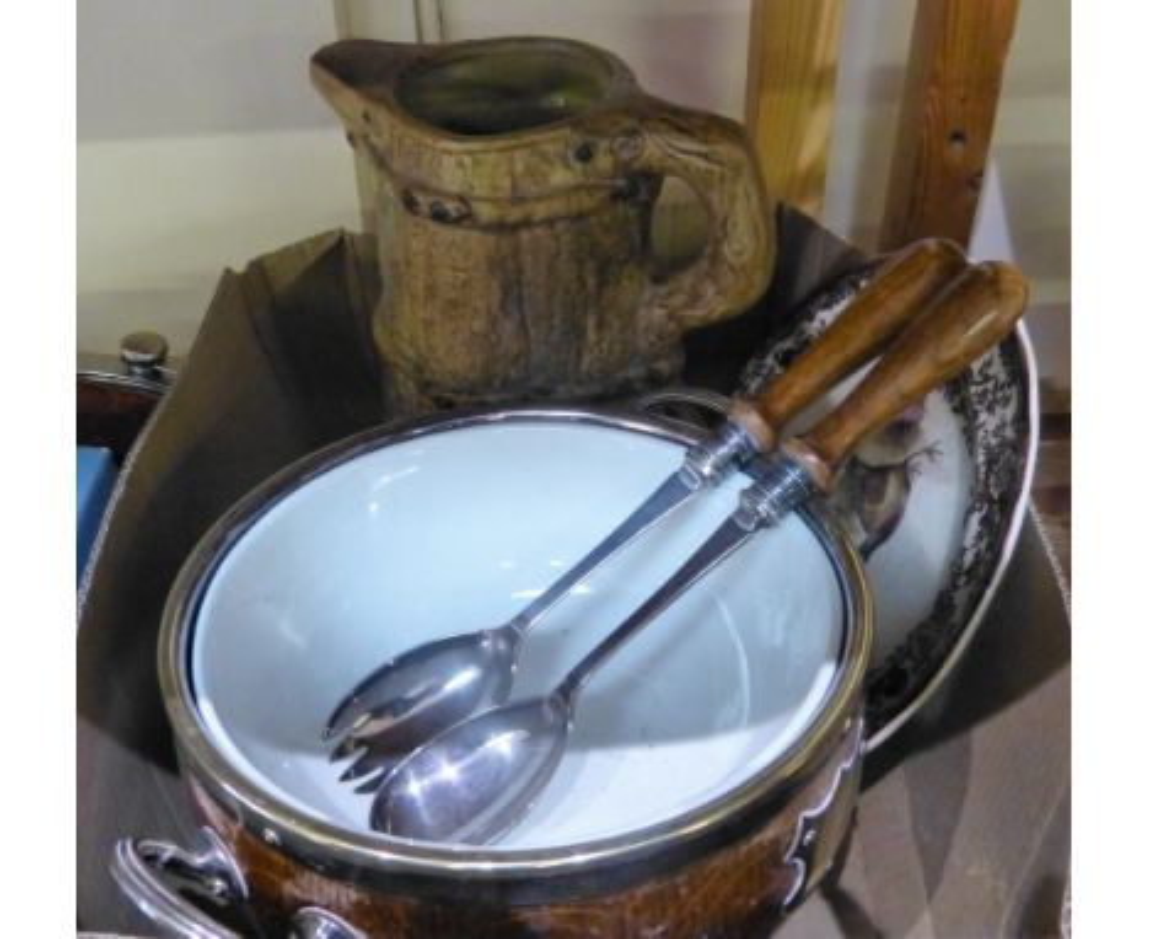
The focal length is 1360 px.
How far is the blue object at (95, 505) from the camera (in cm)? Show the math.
Edge pixels: (78, 445), (78, 585)
True size ~ 5.7 cm
Apparent size = 585 - 445 = 140 px
Depth = focal length * true size / apparent size = 1360 * 5.7 / 140 = 55.4 cm
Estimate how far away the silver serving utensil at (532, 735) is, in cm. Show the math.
Edge pixels: (403, 839), (1025, 299)
True size ~ 26.9 cm
Apparent size = sqrt((1025 - 403)**2 + (839 - 299)**2) = 824 px
Depth = focal length * true size / apparent size = 1360 * 26.9 / 824 = 44.4 cm
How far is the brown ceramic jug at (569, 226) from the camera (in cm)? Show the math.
Edge pixels: (366, 223), (776, 226)
True size ~ 14.9 cm
Apparent size = sqrt((776 - 366)**2 + (226 - 223)**2) = 410 px
Depth = focal length * true size / apparent size = 1360 * 14.9 / 410 = 49.4 cm
